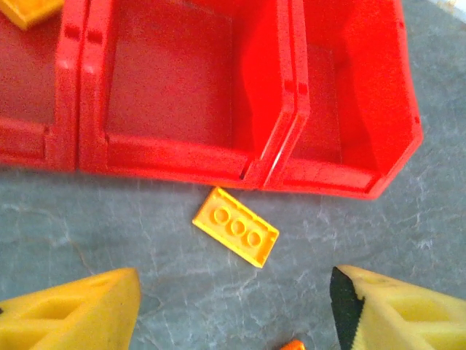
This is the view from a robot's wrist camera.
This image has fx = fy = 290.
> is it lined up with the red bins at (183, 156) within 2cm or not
no
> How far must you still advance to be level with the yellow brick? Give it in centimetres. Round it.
11cm
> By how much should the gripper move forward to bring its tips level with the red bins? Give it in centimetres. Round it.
10cm
